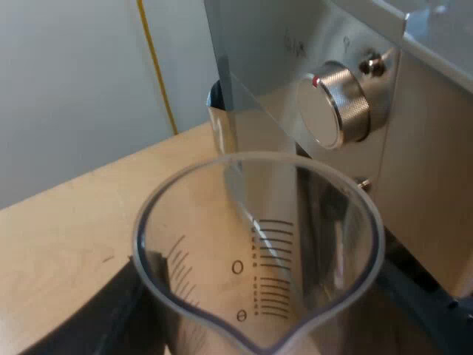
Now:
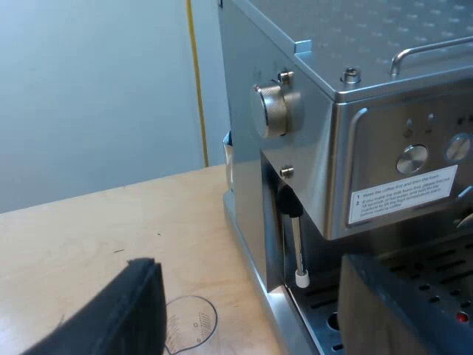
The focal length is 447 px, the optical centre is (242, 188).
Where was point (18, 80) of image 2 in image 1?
out of view
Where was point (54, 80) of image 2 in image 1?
out of view
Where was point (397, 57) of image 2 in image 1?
out of view
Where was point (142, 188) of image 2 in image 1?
[114, 171]
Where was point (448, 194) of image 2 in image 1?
out of view
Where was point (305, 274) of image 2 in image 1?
hidden
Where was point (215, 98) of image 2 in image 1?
[165, 36]
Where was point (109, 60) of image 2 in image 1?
[30, 8]
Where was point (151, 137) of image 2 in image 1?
[98, 94]
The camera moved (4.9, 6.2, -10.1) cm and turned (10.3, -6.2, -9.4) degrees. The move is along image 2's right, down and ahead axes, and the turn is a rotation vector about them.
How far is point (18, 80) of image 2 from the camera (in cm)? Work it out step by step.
Match in image 1: out of view, so can't triangulate
Estimated depth ≈ 95.4 cm
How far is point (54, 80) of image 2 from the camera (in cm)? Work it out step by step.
Match in image 1: out of view, so can't triangulate
Estimated depth ≈ 96.9 cm
